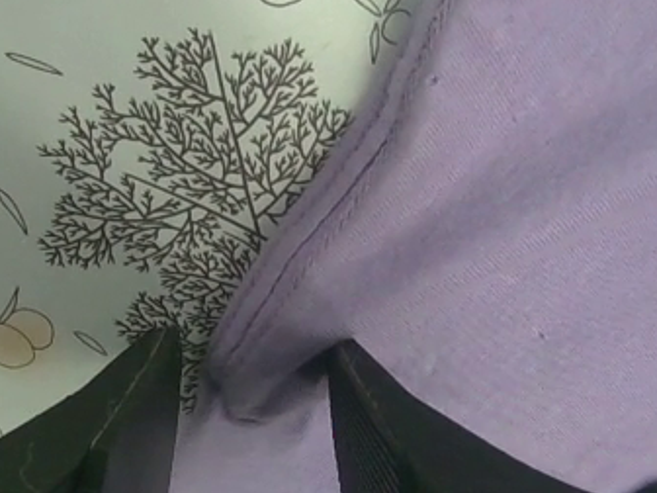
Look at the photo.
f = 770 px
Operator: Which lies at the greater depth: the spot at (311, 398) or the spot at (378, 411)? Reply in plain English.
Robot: Of the spot at (311, 398) and the spot at (378, 411), the one farther from the camera is the spot at (311, 398).
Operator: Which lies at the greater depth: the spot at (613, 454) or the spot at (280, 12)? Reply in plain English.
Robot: Of the spot at (613, 454) and the spot at (280, 12), the one farther from the camera is the spot at (613, 454).
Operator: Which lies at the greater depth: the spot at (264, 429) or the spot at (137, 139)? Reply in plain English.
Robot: Of the spot at (264, 429) and the spot at (137, 139), the one farther from the camera is the spot at (264, 429).
